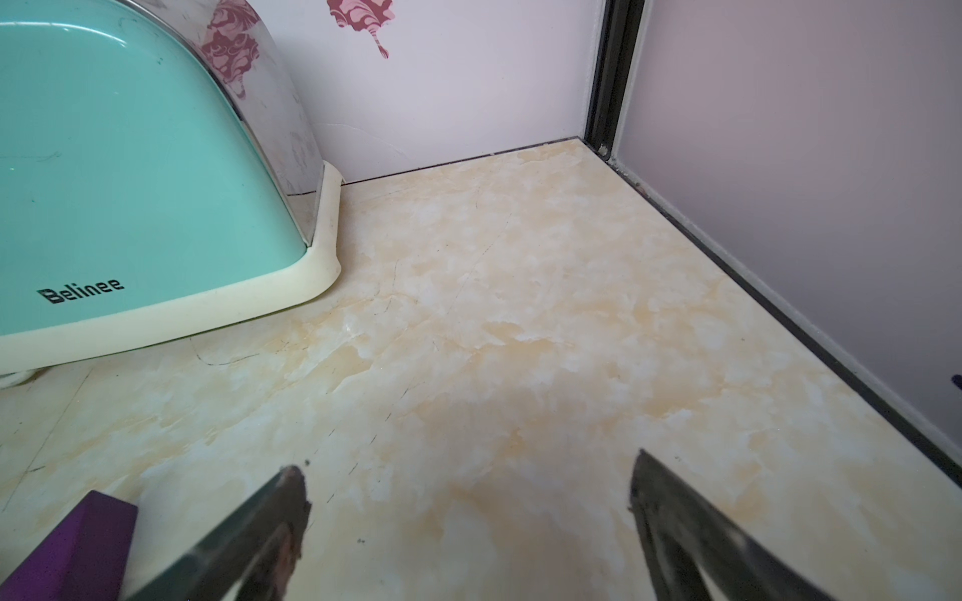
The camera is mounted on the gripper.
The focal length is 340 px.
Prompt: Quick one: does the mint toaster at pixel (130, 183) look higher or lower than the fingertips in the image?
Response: higher

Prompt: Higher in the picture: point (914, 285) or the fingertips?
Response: point (914, 285)

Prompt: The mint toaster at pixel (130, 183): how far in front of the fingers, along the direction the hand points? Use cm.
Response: about 12.5 cm

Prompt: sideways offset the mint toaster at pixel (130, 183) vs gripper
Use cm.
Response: left by 18.8 cm

